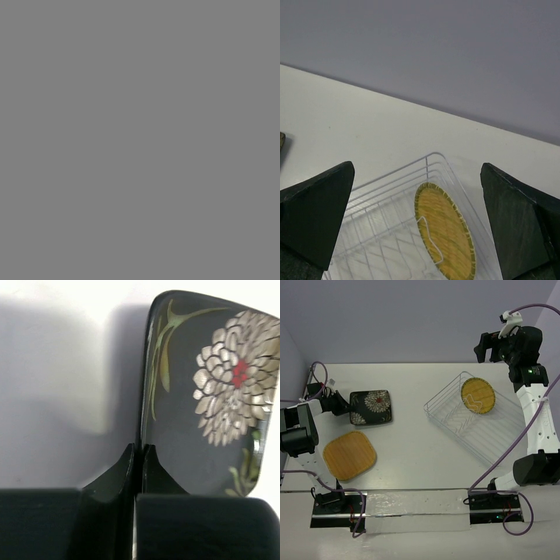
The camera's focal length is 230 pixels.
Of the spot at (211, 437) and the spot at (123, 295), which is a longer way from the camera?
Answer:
spot at (211, 437)
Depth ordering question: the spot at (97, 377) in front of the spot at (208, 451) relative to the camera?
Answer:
yes
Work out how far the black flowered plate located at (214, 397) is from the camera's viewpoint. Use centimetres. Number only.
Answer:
18.7
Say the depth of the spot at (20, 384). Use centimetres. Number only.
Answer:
11.0
